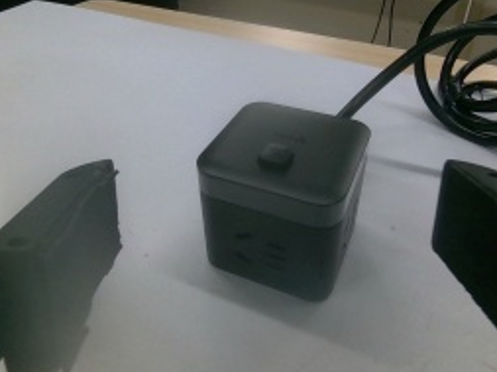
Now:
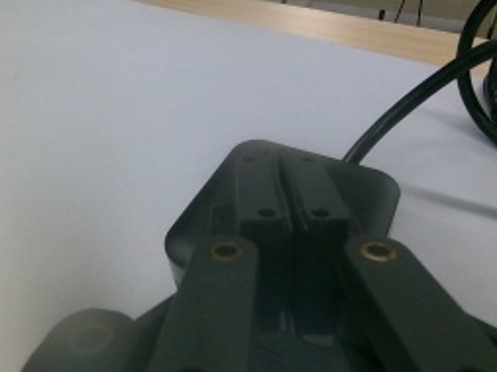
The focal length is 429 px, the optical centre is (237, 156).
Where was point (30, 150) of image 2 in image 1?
[54, 131]
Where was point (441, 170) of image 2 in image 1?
[403, 146]
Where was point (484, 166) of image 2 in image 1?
[437, 143]
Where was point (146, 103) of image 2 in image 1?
[154, 97]
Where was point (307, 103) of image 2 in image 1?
[293, 98]
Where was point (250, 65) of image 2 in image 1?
[243, 70]
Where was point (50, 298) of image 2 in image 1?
hidden
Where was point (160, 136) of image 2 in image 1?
[169, 121]
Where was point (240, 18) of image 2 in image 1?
[231, 36]
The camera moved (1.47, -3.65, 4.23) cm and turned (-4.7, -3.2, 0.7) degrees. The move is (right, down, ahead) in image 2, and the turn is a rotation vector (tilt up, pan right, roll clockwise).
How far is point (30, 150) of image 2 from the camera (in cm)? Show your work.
Same point in image 1: (54, 131)
Lens distortion: small
Corrected for the turn = (54, 131) rotated by (4.7, 3.2, -0.7) degrees = (80, 98)
Shift in y = 98 - 150 = -52 px
Pixels from centre = 98 - 156 = -58 px
Depth = (focal length * move down - pixels from centre * move ahead) / shift = (429 * (-3.65) - (-58) * 4.23) / (-52) = (-1565.85 - (-245.34)) / (-52) = -1320.51 / (-52) = 25.4 cm
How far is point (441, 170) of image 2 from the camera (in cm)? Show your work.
Same point in image 1: (403, 146)
Lens distortion: small
Corrected for the turn = (403, 146) rotated by (4.7, 3.2, -0.7) degrees = (432, 108)
Shift in y = 108 - 170 = -62 px
Pixels from centre = 108 - 156 = -48 px
Depth = (focal length * move down - pixels from centre * move ahead) / shift = (429 * (-3.65) - (-48) * 4.23) / (-62) = (-1565.85 - (-203.04)) / (-62) = -1362.81 / (-62) = 22.0 cm
